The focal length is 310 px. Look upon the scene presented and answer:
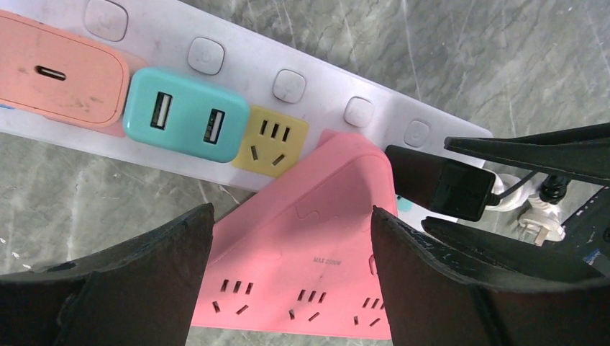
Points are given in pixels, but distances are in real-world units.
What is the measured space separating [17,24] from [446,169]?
0.162m

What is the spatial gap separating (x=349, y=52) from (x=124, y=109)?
136 millimetres

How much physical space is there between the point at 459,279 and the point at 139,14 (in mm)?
153

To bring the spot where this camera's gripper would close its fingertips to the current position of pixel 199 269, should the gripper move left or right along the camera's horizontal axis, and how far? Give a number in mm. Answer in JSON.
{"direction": "left", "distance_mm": 37}

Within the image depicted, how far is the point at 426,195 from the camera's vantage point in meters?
0.147

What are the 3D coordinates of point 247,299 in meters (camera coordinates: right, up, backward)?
(-0.029, -0.064, -0.160)

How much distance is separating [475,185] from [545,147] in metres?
0.034

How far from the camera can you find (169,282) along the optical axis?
0.101 m

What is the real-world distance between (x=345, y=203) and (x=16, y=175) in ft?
0.573

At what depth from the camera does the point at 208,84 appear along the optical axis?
111 millimetres

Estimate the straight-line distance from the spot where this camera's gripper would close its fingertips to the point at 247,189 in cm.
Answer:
3.4

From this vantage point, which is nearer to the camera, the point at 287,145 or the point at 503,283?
the point at 503,283

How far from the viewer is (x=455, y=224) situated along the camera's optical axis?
0.153m

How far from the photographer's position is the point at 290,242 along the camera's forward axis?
15.3 centimetres

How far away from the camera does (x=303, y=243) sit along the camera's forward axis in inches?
6.08

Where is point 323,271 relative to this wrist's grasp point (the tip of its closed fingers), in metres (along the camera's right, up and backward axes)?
(0.016, -0.033, -0.014)

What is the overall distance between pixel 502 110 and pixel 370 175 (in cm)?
15.7

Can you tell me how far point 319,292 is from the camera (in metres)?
0.168

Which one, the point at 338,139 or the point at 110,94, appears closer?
the point at 110,94

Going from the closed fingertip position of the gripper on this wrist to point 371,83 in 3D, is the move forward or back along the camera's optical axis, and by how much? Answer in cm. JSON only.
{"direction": "forward", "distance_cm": 2.2}

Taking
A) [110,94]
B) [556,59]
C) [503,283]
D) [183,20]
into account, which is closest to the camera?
[503,283]

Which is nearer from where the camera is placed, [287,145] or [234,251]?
[234,251]

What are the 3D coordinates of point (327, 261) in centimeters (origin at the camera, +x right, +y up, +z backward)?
(1.2, -4.5, -16.2)

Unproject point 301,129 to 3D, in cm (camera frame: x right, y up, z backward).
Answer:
(-0.1, 2.4, -16.7)

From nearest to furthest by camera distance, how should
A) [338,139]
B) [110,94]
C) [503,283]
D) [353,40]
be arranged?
[503,283]
[110,94]
[338,139]
[353,40]

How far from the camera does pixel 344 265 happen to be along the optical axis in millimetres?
165

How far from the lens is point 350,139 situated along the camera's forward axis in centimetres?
15.8
